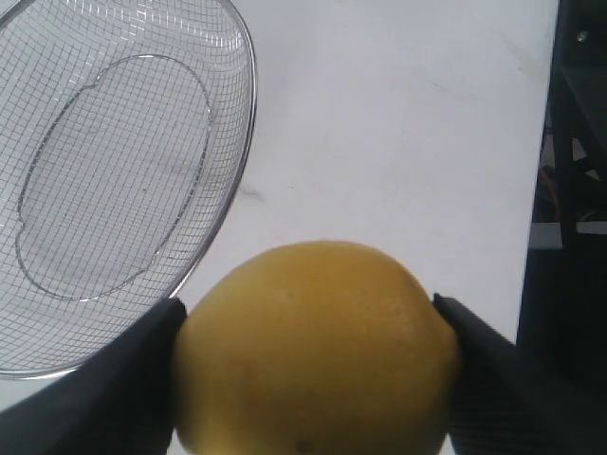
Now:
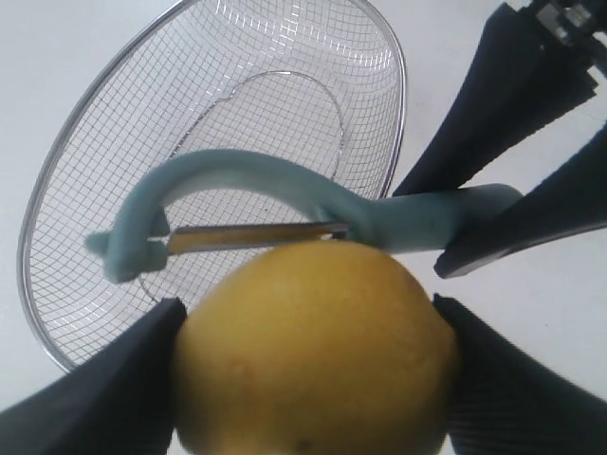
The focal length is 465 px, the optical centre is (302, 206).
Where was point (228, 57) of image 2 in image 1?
[87, 44]
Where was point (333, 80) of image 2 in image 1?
[195, 60]
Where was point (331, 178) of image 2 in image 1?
[203, 154]
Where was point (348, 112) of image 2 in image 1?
[213, 90]
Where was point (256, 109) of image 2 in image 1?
[123, 93]
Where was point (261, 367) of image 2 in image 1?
moved
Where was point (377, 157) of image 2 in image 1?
[239, 131]
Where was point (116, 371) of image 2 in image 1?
on the gripper
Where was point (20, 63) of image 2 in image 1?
out of view
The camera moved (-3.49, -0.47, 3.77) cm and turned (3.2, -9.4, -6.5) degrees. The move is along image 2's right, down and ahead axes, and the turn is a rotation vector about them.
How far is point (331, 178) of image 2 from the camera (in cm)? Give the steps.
Match in image 1: (203, 154)
Lens distortion: small
Without the rotation = (203, 154) rotated by (-3.2, 9.4, 6.5) degrees = (286, 175)
Shift in x = 286 - 331 = -45 px
Pixels from centre = 286 - 302 = -16 px
Depth = (focal length * move right - pixels from centre * move ahead) / shift = (465 * (-3.49) - (-16) * 3.77) / (-45) = (-1622.85 - (-60.32)) / (-45) = -1562.53 / (-45) = 34.7 cm
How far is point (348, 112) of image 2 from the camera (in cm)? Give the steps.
Match in image 1: (213, 90)
Lens distortion: small
Without the rotation = (213, 90) rotated by (-3.2, 9.4, 6.5) degrees = (303, 114)
Shift in x = 303 - 348 = -45 px
Pixels from centre = 303 - 302 = 1 px
Depth = (focal length * move right - pixels from centre * move ahead) / shift = (465 * (-3.49) - 1 * 3.77) / (-45) = (-1622.85 - 3.77) / (-45) = -1626.62 / (-45) = 36.1 cm
